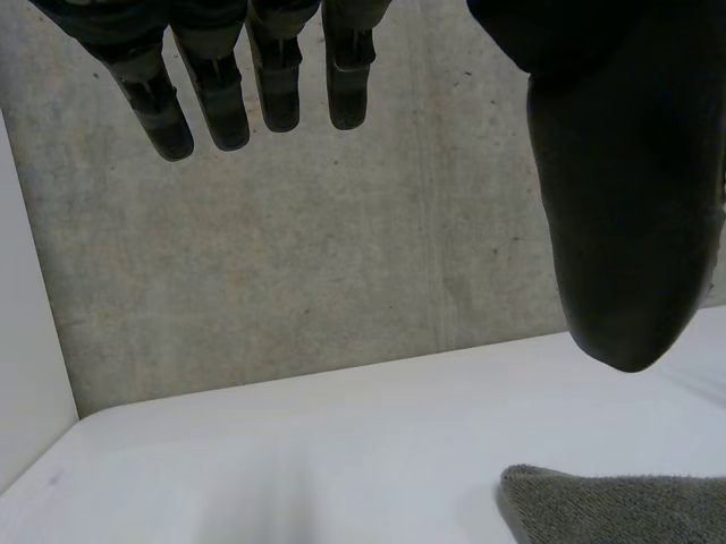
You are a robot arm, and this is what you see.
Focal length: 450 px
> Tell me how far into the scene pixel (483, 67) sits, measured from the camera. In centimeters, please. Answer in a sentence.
The estimated depth of pixel (483, 67) from the camera is 66.5 cm.
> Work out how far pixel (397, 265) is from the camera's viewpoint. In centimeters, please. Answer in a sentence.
Pixel (397, 265) sits 69.9 cm from the camera.
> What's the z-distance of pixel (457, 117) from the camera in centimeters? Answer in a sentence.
From the lens, pixel (457, 117) is about 67.3 cm away.
